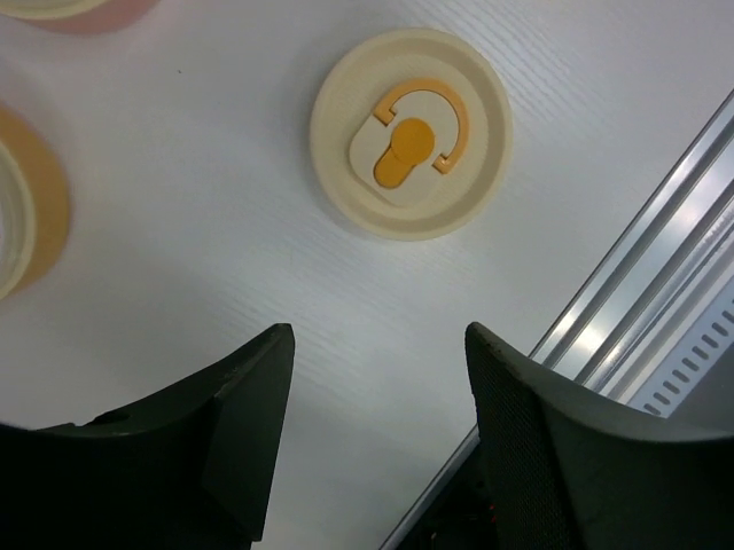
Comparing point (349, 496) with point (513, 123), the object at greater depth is point (349, 496).
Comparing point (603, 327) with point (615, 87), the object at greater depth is point (603, 327).
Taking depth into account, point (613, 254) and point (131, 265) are 12.2 inches apart.
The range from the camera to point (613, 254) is 11.9 inches.
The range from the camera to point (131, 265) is 10.4 inches.
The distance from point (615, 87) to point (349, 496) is 12.9 inches.
